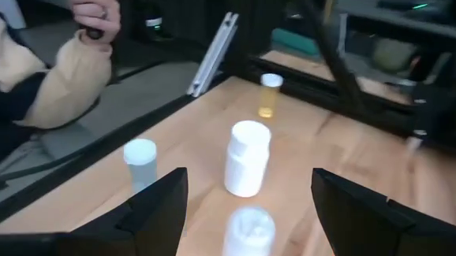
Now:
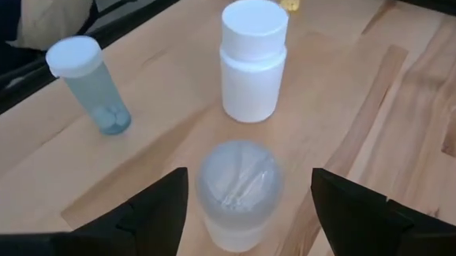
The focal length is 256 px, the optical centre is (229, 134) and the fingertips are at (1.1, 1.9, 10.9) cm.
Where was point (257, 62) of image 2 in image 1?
[252, 159]
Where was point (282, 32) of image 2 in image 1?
[267, 143]
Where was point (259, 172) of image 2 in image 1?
[262, 222]
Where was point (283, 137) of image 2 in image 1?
[267, 207]
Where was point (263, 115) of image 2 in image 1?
[253, 193]
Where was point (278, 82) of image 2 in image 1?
[263, 171]
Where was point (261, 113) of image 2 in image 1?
[251, 192]
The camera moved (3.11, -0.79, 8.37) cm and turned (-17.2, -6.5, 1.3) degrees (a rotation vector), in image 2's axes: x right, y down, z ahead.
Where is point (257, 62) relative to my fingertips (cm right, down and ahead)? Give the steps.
Match in image 1: (252, 159)
Lens distortion: small
Without the rotation = (252, 159) rotated by (17.2, 6.5, -1.3) degrees = (282, 80)
Disparity in x = 282 - 257 = 25 px
Pixels from centre = 282 - 229 = 53 px
Depth = (focal length * move right - pixels from centre * move ahead) / disparity = (256 * 3.11 - 53 * 8.37) / 25 = (796.16 - 443.61) / 25 = 352.55 / 25 = 14.1 cm
Right of the camera = (x - centre x) * depth / focal length = (257 - 229) * 14.1 / 256 = 1.5 cm
Down from the camera = (y - centre y) * depth / focal length = (62 - 134) * 14.1 / 256 = -4.0 cm
Offset = (right, down, depth) - fingertips = (1.5, -4.0, 14.1) - (1.1, 1.9, 10.9) = (0.4, -5.9, 3.2) cm
Between the fingers? no
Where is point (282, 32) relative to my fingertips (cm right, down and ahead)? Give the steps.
Match in image 1: (267, 143)
Lens distortion: small
Without the rotation = (267, 143) rotated by (17.2, 6.5, -1.3) degrees = (299, 62)
Disparity in y = 62 - 32 = 30 px
Pixels from centre = 62 - 134 = -72 px
Depth = (focal length * move down - pixels from centre * move ahead) / disparity = (256 * (-0.79) - (-72) * 8.37) / 30 = (-202.24 - (-602.64)) / 30 = 400.4 / 30 = 13.3 cm
Right of the camera = (x - centre x) * depth / focal length = (282 - 229) * 13.3 / 256 = 2.8 cm
Down from the camera = (y - centre y) * depth / focal length = (32 - 134) * 13.3 / 256 = -5.3 cm
Offset = (right, down, depth) - fingertips = (2.8, -5.3, 13.3) - (1.1, 1.9, 10.9) = (1.7, -7.2, 2.4) cm
Between the fingers? no
